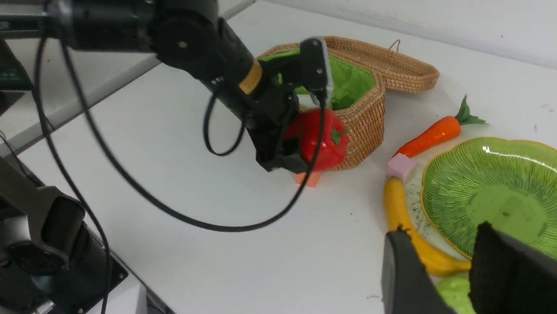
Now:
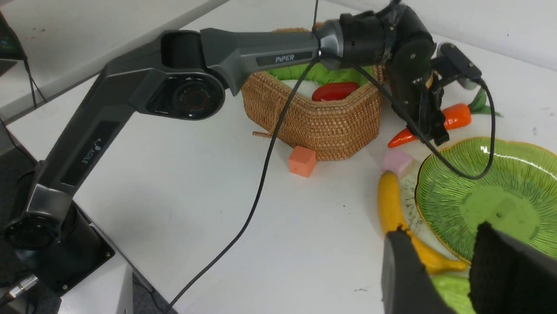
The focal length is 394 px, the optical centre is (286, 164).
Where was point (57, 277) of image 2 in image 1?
[72, 301]
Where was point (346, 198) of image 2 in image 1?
[353, 206]
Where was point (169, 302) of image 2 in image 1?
out of view
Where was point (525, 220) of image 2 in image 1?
[532, 217]
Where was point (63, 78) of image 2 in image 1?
[70, 106]
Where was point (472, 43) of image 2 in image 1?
[468, 47]
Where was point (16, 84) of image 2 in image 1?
[24, 114]
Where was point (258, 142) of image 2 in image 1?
hidden
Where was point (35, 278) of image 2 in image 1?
[52, 303]
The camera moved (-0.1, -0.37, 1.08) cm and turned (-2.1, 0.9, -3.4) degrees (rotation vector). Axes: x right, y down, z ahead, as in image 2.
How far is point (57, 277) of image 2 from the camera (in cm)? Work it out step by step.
In image 1: (72, 301)
Lens distortion: small
Corrected for the turn = (72, 301) rotated by (2.1, -0.9, 3.4) degrees = (59, 273)
Shift in y = 273 - 277 = -4 px, too small to triangulate
Estimated depth ~ 55.2 cm
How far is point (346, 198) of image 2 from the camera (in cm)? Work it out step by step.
In image 1: (353, 206)
Lens distortion: small
Corrected for the turn = (353, 206) rotated by (2.1, -0.9, 3.4) degrees = (344, 195)
Shift in y = 195 - 198 = -3 px, too small to triangulate
Estimated depth ~ 62.7 cm
